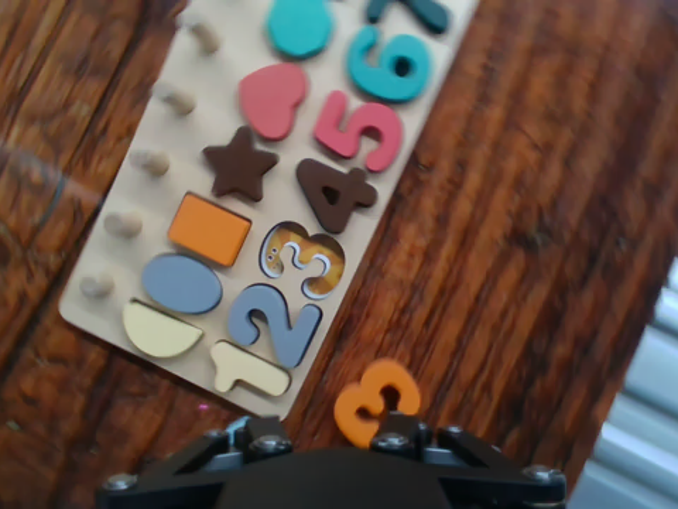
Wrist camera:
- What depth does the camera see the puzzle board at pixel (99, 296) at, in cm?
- 35.8cm.
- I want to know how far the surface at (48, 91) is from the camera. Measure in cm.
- 36.9cm.
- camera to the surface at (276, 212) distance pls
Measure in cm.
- 35.3cm.
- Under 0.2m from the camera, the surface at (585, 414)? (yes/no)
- No.
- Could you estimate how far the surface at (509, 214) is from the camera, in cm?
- 35.4cm.
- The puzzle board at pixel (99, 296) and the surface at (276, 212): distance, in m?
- 0.109m.
